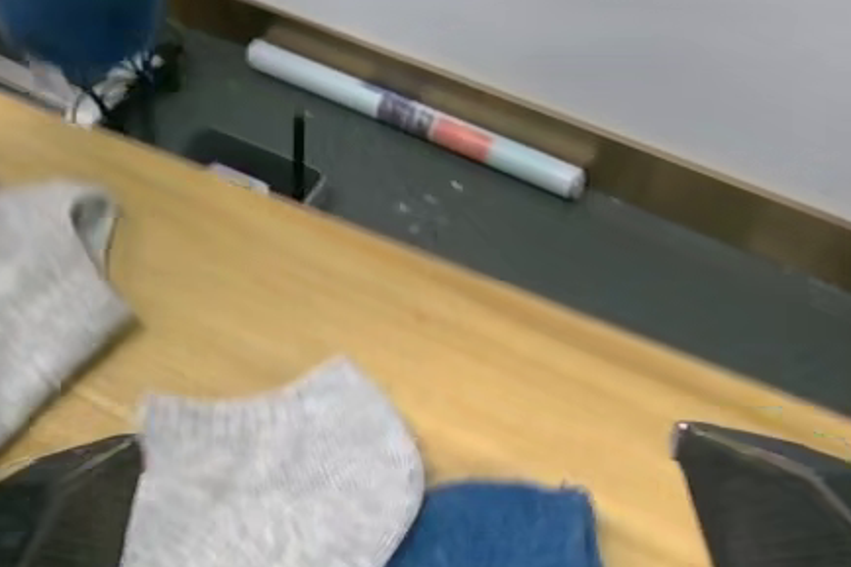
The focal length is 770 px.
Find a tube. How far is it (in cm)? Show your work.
Location: (412, 112)
Opposite edges: (248, 48), (583, 188)
Size in the image = √((583 - 248)² + (188 - 48)²) = 363 px
Real size ≈ 58.4 cm
Depth = focal length × real size / size in the image = 770 × 58.4 / 363 = 123.9 cm
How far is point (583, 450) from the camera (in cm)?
22.0
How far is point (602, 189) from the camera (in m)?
1.159
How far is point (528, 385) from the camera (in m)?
0.234
